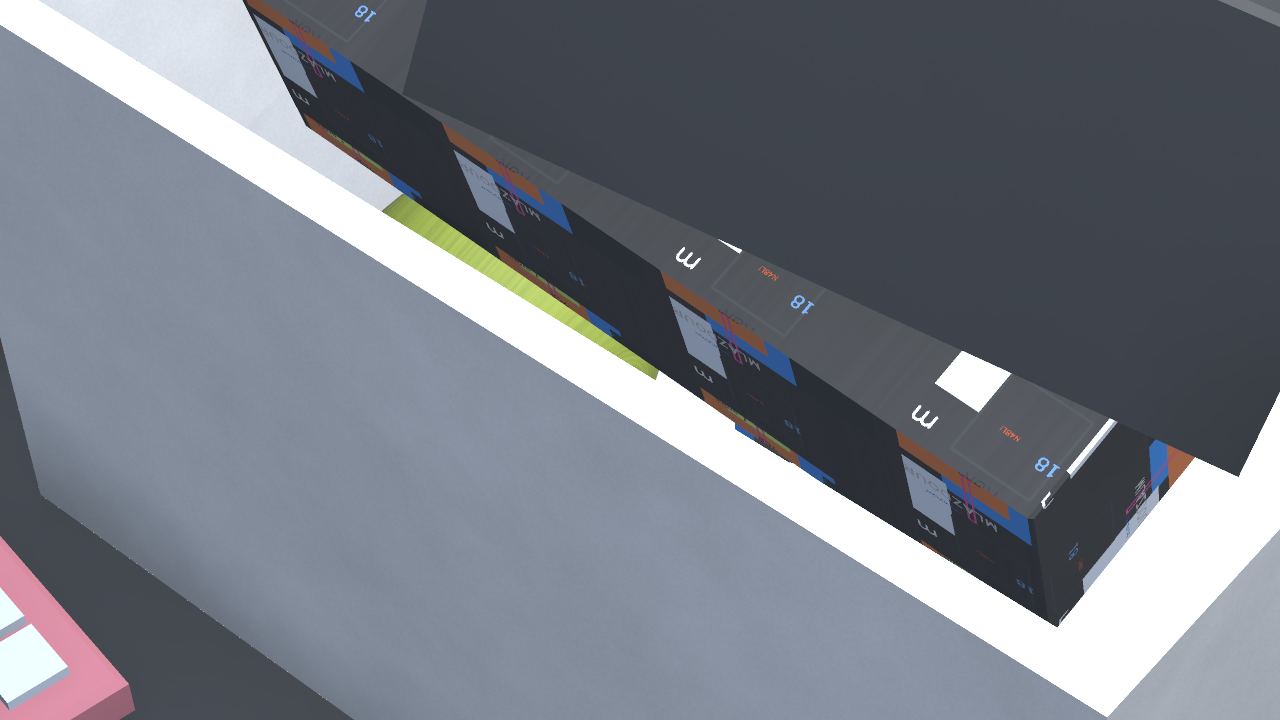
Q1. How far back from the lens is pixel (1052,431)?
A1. about 61.4 cm

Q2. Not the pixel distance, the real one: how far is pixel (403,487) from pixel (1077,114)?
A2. about 16.2 cm

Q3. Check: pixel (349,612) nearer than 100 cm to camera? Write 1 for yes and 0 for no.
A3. 1

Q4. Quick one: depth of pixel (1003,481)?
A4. about 61.1 cm

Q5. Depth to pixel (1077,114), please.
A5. about 57.8 cm

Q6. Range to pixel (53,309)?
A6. about 71.6 cm

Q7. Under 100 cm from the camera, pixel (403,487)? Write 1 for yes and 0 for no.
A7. 1

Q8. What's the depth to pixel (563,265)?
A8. about 69.0 cm

